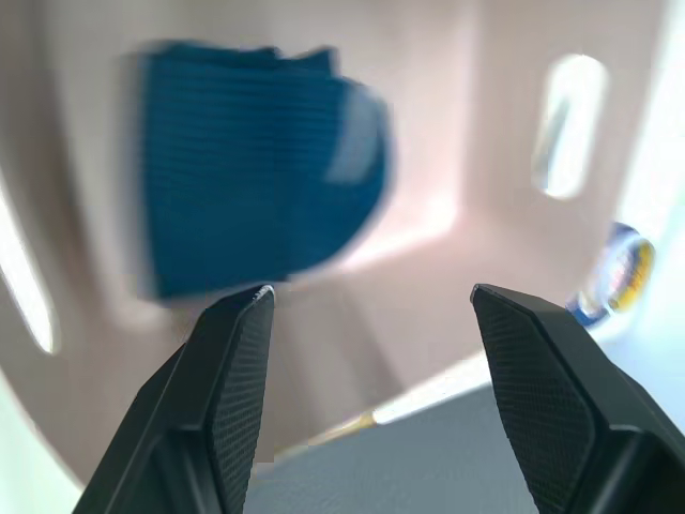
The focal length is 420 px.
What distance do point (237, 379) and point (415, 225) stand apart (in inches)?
6.77

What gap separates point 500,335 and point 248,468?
5.7cm

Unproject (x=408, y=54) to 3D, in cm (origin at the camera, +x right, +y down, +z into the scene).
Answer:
(2.9, -8.8, 18.3)

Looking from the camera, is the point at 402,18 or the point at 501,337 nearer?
the point at 501,337

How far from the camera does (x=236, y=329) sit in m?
0.07

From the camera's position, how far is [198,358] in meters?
0.07

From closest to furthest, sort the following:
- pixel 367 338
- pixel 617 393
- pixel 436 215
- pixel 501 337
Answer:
pixel 617 393 → pixel 501 337 → pixel 367 338 → pixel 436 215

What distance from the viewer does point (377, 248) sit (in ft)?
0.71

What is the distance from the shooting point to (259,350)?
3.32 inches

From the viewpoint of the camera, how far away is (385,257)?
8.69 inches

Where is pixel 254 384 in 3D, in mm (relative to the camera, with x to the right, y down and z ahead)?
(-17, 25, 80)

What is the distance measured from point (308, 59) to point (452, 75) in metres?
0.08

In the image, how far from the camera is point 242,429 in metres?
0.07

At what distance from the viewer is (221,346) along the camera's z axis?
0.225 feet

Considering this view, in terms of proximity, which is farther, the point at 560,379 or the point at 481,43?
the point at 481,43

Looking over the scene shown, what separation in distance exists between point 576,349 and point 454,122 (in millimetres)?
169

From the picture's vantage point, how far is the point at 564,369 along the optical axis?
0.07 meters
